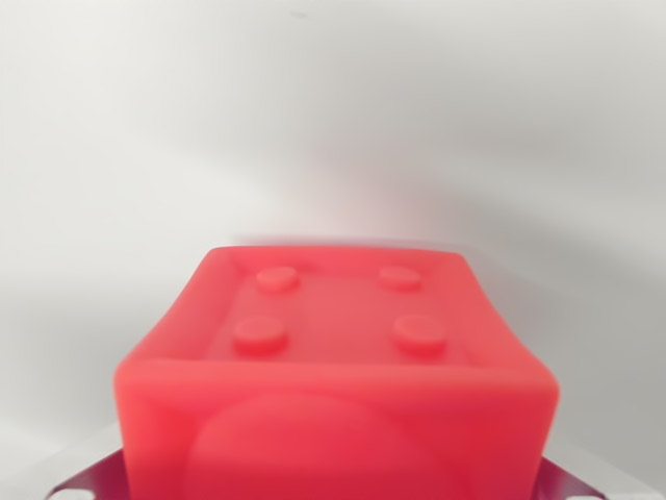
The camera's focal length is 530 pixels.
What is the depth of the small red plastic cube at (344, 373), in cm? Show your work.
Physical size ~ 5.6 cm
Endpoints: (117, 373), (549, 373)
Size in the image = 549 - 117 = 432 px
Depth = focal length * physical size / size in the image = 530 * 5.6 / 432 = 6.9 cm
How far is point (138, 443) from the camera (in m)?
0.071
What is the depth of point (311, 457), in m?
0.071
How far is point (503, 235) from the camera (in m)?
0.123
